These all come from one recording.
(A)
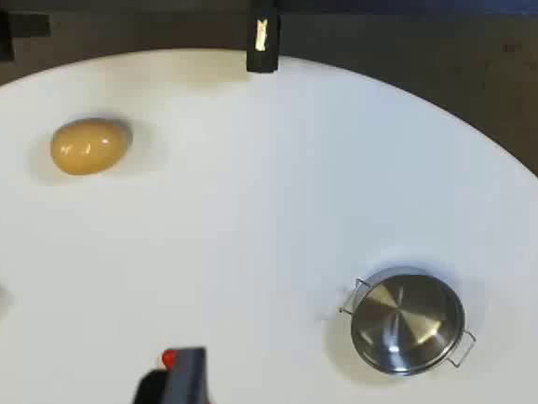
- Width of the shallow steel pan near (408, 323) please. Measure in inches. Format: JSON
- {"answer_in": 3.9}
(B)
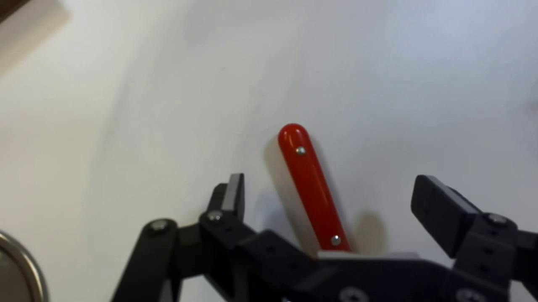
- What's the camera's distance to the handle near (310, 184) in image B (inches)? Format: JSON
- {"answer_in": 6.6}
